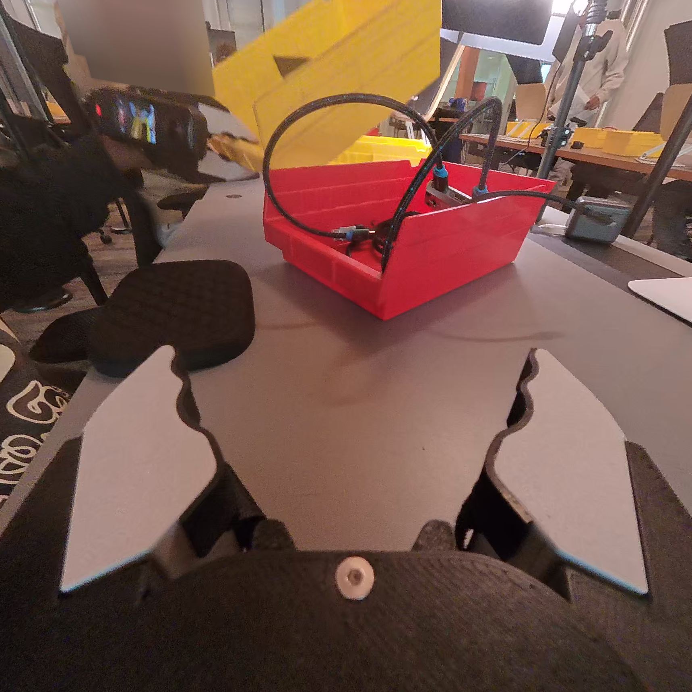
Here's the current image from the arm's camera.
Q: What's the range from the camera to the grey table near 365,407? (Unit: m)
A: Looks like 0.229 metres.
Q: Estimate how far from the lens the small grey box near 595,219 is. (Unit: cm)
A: That's 52.4 centimetres.
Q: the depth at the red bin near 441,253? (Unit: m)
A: Maybe 0.315 metres.
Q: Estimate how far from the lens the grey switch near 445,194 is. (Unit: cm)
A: Close to 38.5 centimetres.
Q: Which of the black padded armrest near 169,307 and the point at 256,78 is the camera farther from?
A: I think the point at 256,78.
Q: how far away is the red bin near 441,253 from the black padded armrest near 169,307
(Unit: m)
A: Best guess: 0.256 metres.
